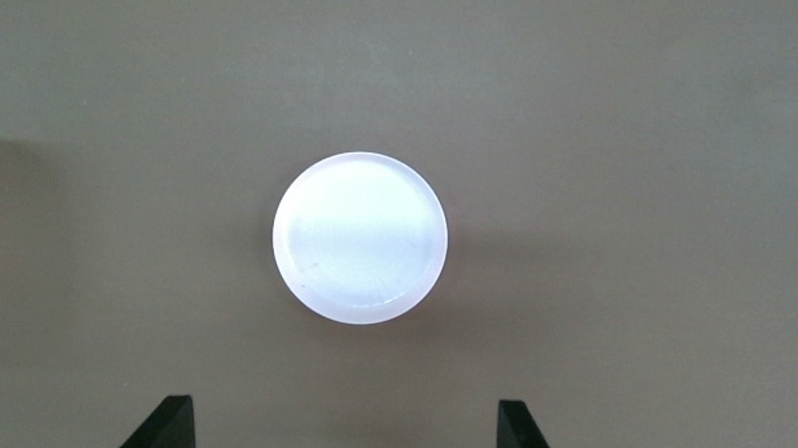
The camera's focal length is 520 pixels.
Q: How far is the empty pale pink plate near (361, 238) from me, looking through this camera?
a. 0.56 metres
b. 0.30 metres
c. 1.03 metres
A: a. 0.56 metres
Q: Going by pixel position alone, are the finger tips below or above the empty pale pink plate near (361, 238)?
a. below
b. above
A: a. below
